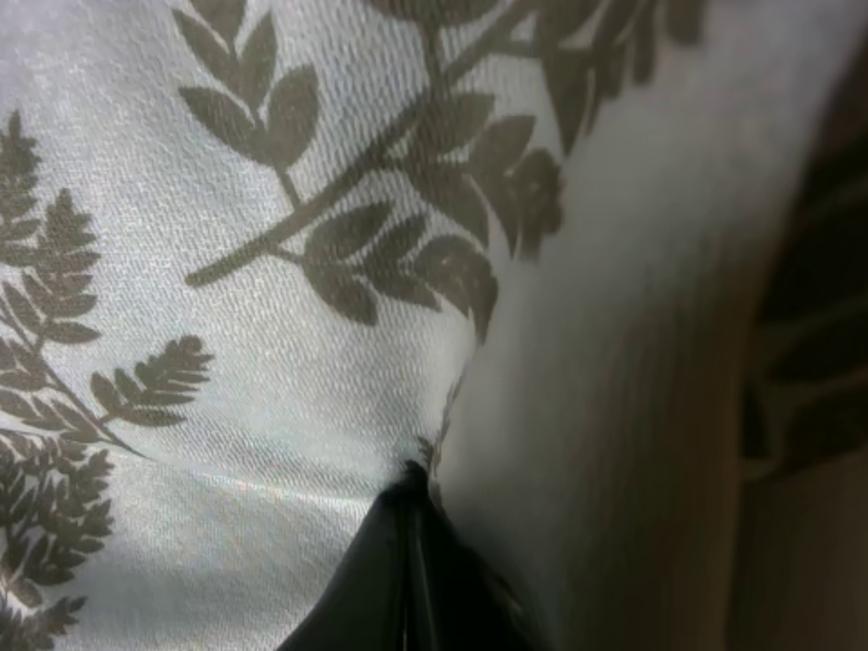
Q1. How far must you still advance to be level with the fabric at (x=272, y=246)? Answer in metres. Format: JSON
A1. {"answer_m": 0.017}

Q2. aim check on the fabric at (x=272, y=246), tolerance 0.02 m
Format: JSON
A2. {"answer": false}

